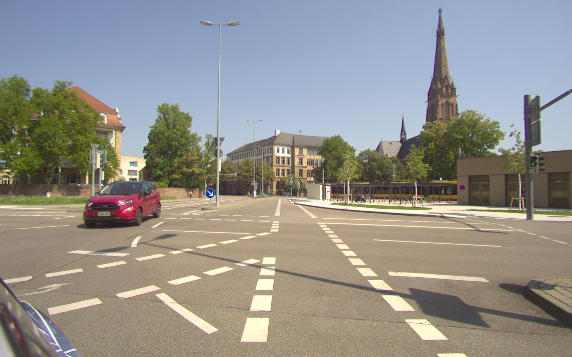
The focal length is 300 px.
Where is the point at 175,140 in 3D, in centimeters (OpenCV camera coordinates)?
(-2564, -867, 7210)

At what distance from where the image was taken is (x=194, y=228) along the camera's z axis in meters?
10.6

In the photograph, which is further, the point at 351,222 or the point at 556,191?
the point at 556,191

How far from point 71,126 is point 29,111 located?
665 centimetres

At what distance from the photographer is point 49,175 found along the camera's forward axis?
49308 mm

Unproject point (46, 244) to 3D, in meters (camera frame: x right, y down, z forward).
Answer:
(-6.17, 1.71, 7.79)

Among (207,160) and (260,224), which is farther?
(207,160)

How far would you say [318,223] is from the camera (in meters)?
12.0

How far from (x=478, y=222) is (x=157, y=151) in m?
71.4

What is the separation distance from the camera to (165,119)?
7307cm

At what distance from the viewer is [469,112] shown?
72128 millimetres

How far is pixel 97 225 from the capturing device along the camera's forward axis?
10.8 metres

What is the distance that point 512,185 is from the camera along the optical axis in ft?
86.6

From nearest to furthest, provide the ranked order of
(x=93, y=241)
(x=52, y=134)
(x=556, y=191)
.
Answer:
(x=93, y=241) → (x=556, y=191) → (x=52, y=134)

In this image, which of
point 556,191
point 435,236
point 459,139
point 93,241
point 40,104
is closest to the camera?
point 93,241

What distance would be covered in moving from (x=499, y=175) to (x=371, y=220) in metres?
20.9

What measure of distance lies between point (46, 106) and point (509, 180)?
6104 centimetres

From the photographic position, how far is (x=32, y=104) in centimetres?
4788

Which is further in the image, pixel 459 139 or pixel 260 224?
pixel 459 139

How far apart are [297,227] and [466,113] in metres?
75.9

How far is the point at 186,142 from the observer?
70829 mm

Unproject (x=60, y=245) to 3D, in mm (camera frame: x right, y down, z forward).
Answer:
(-5767, 1716, 7744)

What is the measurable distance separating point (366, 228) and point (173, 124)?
2829 inches
